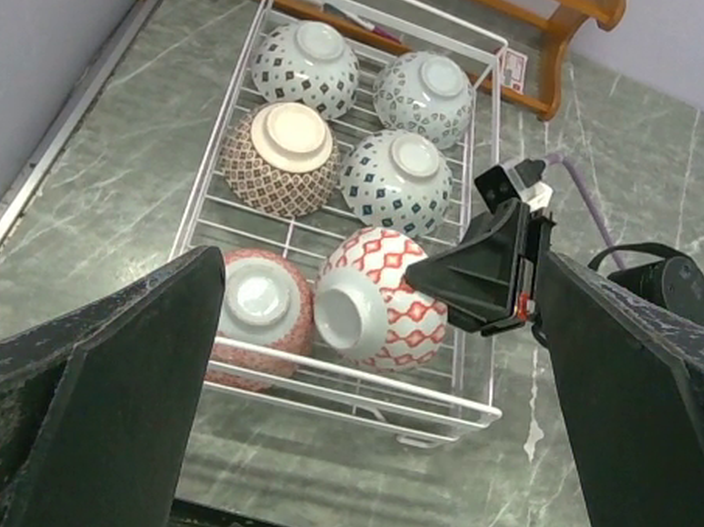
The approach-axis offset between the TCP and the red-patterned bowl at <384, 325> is 12 centimetres.
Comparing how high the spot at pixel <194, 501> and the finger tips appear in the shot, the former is lower.
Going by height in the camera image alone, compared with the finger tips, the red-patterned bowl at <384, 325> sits lower.
